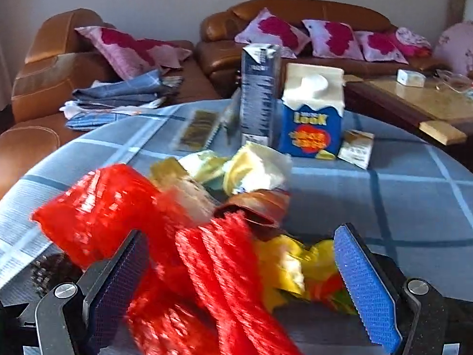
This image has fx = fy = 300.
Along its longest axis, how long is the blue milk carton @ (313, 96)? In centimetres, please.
About 11.2 centimetres, I think.
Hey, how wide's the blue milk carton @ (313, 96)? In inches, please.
The blue milk carton @ (313, 96): about 2.8 inches.
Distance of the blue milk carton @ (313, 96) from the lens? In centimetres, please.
Around 33.0 centimetres.
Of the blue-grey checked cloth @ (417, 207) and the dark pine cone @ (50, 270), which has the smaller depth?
The dark pine cone is closer to the camera.
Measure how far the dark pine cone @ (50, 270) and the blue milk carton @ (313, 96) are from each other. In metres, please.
Roughly 0.306 metres.
